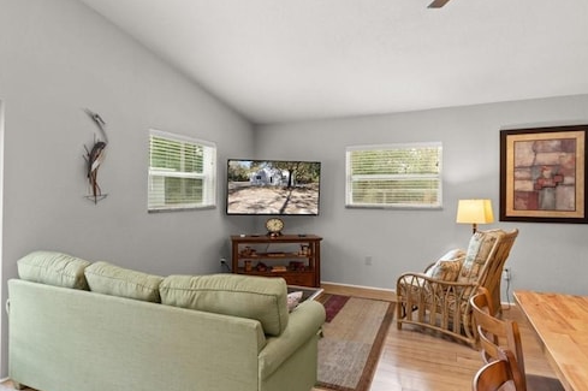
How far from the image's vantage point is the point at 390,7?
9.64ft

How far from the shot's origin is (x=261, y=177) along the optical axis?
4.98 m

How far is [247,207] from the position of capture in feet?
16.3

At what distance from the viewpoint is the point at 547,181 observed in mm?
4419

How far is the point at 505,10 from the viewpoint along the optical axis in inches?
115

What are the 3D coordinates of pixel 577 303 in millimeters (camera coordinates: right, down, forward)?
(1410, 547, 1832)

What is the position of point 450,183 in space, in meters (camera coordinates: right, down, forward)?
(2.06, -0.15, 4.84)

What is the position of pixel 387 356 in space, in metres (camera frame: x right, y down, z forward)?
(0.78, 1.36, 2.92)

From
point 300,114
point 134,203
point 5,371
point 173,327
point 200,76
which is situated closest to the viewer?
point 173,327

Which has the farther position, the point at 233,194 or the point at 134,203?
the point at 233,194

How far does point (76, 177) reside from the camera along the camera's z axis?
2.88m

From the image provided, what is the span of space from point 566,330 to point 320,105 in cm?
402

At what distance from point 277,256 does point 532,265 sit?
125 inches

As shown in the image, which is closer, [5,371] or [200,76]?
[5,371]

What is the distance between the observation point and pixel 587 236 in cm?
430

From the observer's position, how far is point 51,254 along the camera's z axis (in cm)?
228

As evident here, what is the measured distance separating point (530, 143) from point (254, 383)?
449cm

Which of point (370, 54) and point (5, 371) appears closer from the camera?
point (5, 371)

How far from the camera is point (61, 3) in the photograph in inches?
112

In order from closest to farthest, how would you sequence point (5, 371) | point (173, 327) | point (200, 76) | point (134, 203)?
point (173, 327) → point (5, 371) → point (134, 203) → point (200, 76)

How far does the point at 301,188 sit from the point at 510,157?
8.70 ft

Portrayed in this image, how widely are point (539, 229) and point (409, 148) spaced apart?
184 cm

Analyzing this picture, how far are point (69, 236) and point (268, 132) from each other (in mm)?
3643
